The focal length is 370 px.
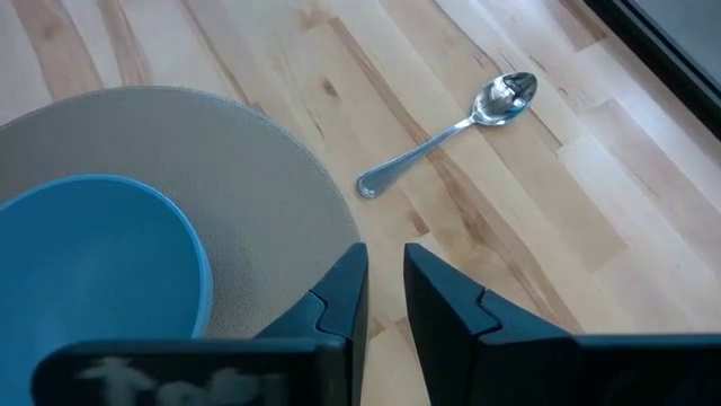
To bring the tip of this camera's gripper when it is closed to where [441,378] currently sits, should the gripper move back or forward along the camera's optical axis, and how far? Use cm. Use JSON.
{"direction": "back", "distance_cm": 3.1}

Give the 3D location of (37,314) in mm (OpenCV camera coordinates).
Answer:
(-213, 75, 241)

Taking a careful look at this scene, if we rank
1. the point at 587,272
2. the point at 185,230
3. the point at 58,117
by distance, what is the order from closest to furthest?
1. the point at 185,230
2. the point at 587,272
3. the point at 58,117

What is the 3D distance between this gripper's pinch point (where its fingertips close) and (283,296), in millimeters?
186

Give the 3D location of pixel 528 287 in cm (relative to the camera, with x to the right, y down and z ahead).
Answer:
(13.1, 6.6, 28.2)

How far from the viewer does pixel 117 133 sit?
0.311 meters

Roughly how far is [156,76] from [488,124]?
0.300 meters

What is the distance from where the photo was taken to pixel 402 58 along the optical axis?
34.4 centimetres

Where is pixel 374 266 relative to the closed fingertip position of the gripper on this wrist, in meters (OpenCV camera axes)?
(0.001, 0.032, 0.174)

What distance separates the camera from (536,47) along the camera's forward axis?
0.352 m

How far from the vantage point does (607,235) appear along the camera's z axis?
0.971 ft

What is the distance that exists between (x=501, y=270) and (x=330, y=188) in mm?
150

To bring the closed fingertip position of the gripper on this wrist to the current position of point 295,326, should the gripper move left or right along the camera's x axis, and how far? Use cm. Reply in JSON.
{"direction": "left", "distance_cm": 2.1}

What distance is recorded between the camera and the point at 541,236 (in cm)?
29.5

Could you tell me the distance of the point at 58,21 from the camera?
1.133ft

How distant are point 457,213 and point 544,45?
0.197 meters

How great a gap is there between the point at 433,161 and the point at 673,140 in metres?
0.219

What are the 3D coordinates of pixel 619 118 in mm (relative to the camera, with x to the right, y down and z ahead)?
(236, -75, 330)

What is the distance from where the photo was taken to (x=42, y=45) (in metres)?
0.337

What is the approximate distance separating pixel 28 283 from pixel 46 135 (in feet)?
0.457

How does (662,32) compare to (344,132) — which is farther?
(662,32)

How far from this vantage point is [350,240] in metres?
0.289

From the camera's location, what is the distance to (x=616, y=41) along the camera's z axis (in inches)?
14.05

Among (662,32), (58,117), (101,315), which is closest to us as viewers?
(101,315)

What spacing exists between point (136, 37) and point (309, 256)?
0.875 feet

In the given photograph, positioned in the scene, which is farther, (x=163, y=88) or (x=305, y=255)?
(x=163, y=88)

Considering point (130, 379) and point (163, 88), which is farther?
point (163, 88)
